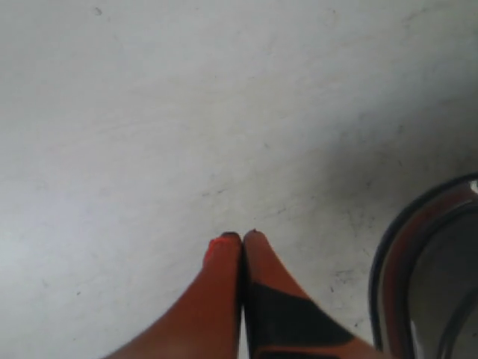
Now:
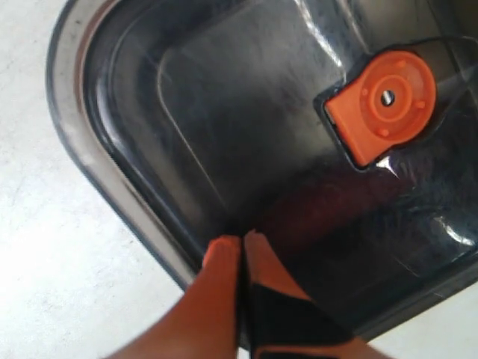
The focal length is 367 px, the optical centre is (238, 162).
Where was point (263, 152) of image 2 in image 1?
out of view
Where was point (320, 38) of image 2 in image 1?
out of view
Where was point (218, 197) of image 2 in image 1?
out of view
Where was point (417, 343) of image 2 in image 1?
out of view
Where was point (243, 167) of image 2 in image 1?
out of view
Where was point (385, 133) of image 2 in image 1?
out of view
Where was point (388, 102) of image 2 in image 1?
out of view
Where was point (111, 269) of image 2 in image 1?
out of view
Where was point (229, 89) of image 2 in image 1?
out of view
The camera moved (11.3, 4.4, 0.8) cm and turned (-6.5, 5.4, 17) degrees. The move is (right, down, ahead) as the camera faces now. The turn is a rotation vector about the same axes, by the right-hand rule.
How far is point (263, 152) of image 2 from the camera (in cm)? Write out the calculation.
Match in image 1: out of view, so can't triangulate
Depth ≈ 18.0 cm
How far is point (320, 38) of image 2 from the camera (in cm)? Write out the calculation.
Match in image 1: out of view, so can't triangulate
Depth ≈ 17.2 cm
